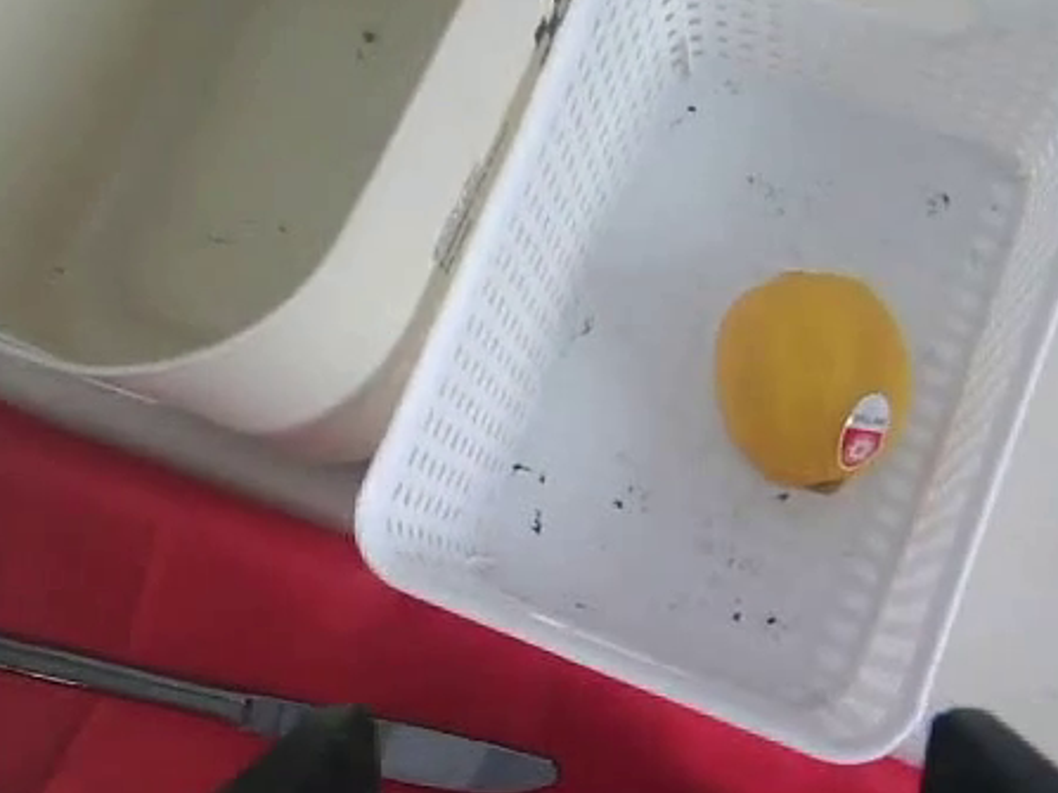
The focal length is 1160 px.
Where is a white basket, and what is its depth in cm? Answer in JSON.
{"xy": [895, 117], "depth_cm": 39.0}
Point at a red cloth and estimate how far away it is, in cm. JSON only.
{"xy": [31, 531], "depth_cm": 38.6}
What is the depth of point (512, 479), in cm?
38.1
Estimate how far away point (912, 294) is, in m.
0.380
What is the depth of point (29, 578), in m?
0.385
